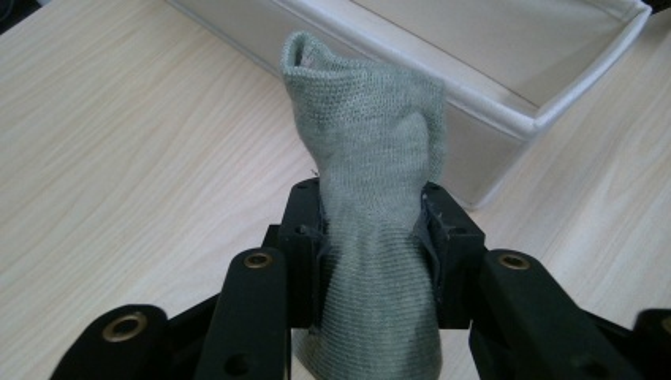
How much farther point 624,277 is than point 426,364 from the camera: 0.141 m.
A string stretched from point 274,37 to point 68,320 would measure 0.244 m.
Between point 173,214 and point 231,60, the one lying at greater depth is point 231,60.
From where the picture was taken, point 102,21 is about 0.346 m away.
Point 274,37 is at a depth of 0.242 m.
